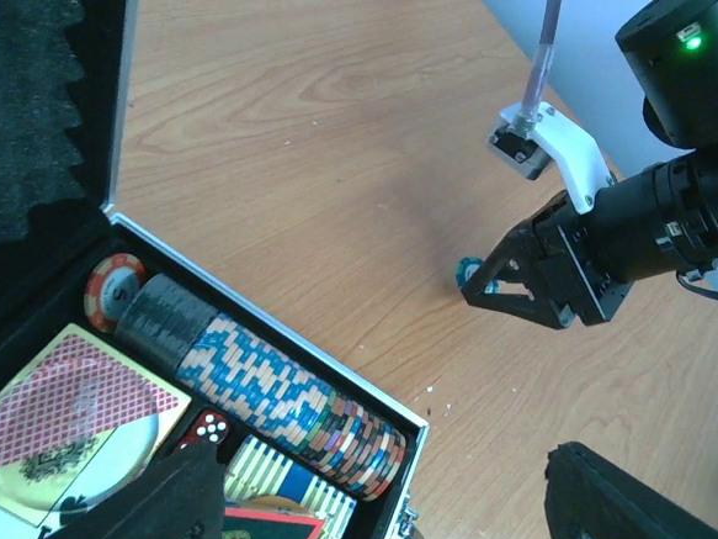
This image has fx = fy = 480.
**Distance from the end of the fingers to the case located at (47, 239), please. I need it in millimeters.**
approx 199 millimeters

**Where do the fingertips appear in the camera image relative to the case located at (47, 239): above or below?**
below

